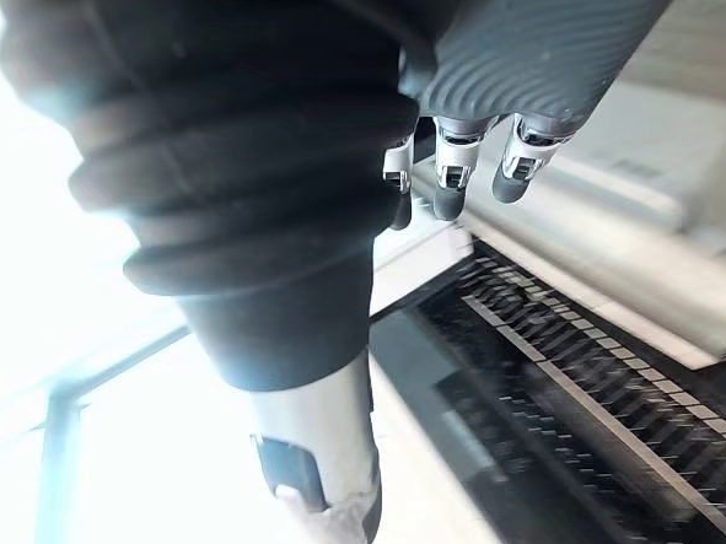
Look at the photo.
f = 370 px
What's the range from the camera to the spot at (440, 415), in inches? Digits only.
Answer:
20.9
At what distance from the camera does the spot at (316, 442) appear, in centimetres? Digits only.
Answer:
7.0
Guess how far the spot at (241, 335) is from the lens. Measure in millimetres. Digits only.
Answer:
61
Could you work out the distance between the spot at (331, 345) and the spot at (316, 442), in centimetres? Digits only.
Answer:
2.1
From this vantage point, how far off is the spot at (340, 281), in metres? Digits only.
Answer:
0.063
